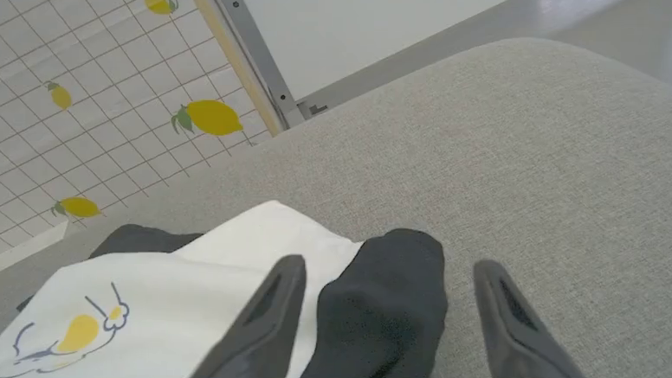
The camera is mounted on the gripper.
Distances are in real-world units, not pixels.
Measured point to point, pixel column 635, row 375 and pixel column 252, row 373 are 0.175 meters apart.
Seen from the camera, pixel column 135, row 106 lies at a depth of 0.843 meters.
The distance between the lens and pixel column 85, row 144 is 0.859 meters.
